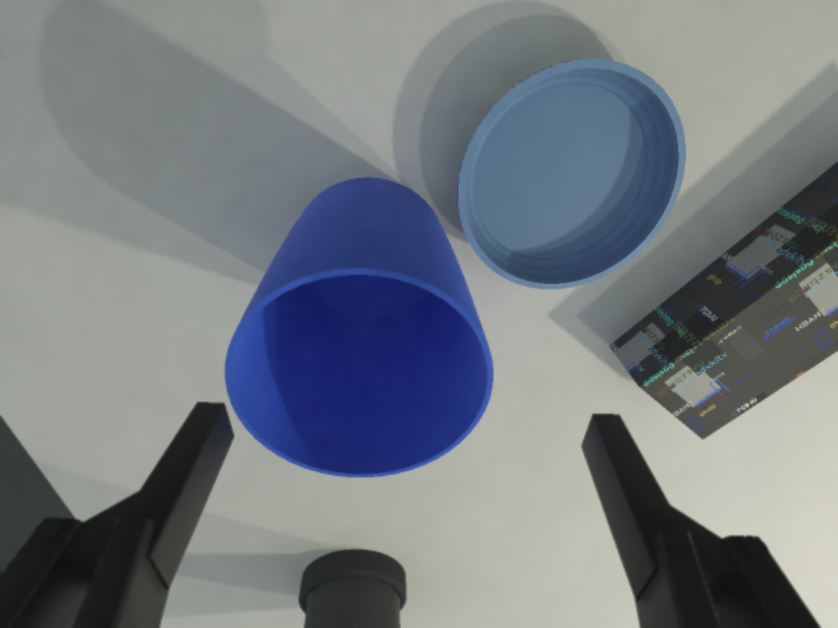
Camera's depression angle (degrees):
59°
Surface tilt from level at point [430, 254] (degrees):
89°
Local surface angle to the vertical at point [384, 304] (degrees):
90°
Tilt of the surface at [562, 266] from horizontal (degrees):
61°
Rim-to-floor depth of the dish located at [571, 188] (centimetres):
1.7 cm
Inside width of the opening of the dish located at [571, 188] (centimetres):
9.8 cm
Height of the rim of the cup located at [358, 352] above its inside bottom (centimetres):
10.6 cm
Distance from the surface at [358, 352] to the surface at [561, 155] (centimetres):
13.8 cm
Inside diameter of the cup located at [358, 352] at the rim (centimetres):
8.3 cm
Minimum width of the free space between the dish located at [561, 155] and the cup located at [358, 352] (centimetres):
0.8 cm
